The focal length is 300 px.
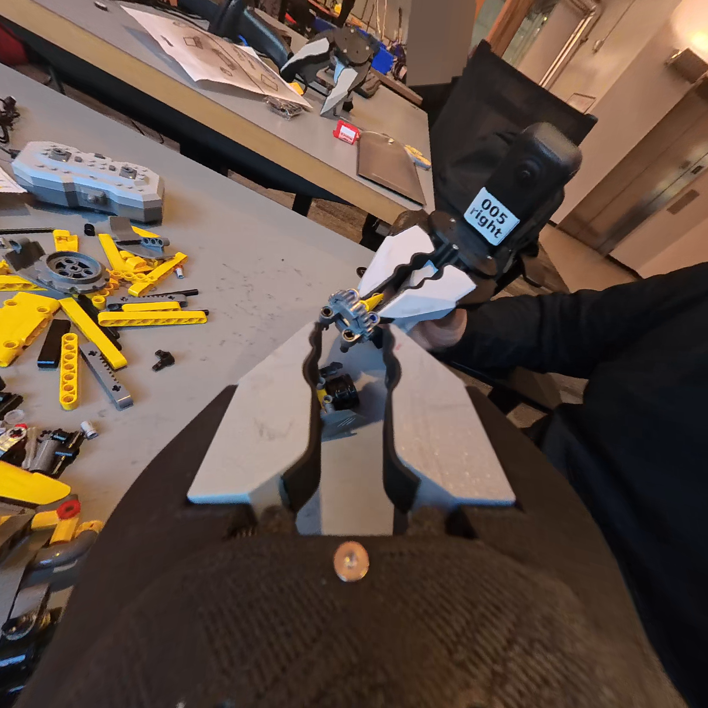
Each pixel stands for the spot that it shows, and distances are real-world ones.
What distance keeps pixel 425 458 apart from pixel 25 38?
69.0cm

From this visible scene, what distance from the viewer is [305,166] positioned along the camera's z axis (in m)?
0.406

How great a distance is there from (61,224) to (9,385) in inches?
6.61

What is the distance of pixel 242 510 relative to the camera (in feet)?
0.204

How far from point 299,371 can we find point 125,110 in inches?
22.37

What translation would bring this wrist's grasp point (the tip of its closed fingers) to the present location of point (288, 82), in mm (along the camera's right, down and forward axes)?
(-122, -495, 405)

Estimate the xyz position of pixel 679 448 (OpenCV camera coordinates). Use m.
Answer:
(0.234, 0.068, 0.214)

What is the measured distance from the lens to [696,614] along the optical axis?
17.3cm

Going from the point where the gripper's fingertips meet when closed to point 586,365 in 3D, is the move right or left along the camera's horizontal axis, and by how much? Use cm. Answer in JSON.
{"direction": "right", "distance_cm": 28.8}

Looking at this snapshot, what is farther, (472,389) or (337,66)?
(337,66)

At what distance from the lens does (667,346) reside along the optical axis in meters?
0.259

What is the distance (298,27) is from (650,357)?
5.661m

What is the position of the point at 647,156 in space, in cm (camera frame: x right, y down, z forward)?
(420.8, -283.8, 426.1)

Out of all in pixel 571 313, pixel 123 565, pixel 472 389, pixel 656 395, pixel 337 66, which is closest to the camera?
pixel 123 565

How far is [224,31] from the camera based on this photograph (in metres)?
0.534

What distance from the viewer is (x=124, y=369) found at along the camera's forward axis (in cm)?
20.9

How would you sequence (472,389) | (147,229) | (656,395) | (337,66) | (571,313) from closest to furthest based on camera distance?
(472,389) → (656,395) → (147,229) → (571,313) → (337,66)

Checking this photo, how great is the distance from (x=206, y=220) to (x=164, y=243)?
93 millimetres

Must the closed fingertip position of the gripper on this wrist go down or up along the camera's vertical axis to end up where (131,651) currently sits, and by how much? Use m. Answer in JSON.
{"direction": "down", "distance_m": 0.056}

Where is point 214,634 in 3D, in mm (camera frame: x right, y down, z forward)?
(-20, 40, 42)

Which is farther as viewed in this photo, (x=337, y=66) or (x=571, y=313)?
(x=337, y=66)

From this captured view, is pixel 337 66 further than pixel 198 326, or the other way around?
pixel 337 66

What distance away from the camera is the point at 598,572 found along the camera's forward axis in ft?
0.171

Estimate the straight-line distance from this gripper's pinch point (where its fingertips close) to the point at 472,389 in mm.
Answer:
75

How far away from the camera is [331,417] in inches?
8.77

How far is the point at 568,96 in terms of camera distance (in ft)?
14.720

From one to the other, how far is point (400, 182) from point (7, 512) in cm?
52.2
